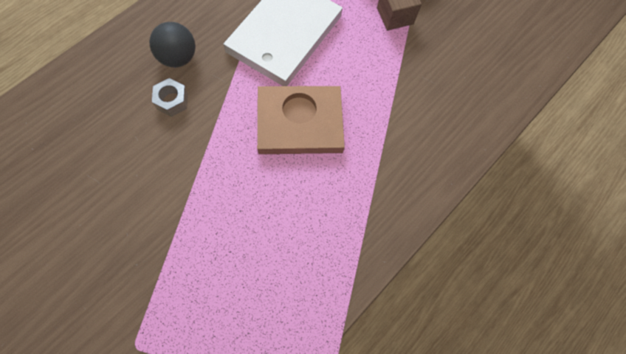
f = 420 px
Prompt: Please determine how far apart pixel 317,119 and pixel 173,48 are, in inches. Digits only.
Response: 8

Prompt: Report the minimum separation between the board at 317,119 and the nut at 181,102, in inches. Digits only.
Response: 4

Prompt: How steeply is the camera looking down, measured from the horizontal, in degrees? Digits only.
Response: 71

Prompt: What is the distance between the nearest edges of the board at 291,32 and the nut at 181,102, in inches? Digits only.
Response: 3

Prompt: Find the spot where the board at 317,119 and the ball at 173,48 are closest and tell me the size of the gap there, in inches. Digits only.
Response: 4

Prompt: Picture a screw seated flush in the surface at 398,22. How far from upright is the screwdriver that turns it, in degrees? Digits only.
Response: 90

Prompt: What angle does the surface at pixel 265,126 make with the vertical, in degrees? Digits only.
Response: 90

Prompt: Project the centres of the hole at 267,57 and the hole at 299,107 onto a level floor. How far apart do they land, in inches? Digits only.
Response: 3

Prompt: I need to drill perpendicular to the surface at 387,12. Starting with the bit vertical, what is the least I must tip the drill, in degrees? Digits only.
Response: 90

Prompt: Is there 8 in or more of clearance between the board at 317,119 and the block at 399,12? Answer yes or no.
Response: no

